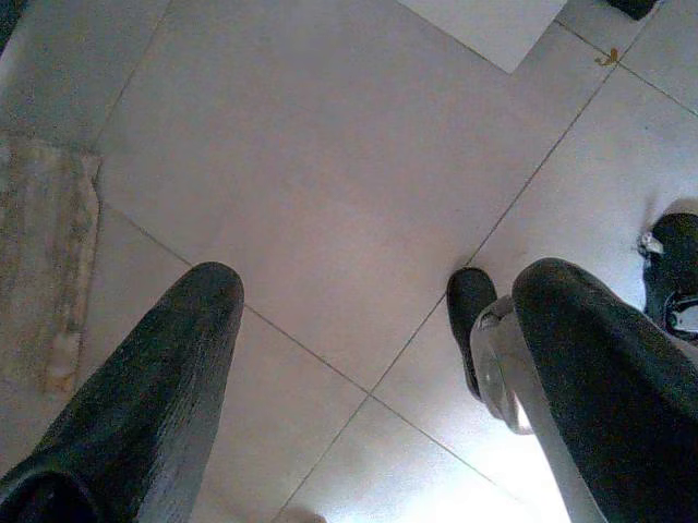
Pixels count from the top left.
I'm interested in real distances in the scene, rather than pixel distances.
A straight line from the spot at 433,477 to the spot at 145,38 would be 76.8 cm long.
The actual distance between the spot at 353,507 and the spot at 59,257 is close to 59.4 cm.
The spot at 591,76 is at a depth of 56.9 cm.
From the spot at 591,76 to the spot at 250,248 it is 51.3 cm.
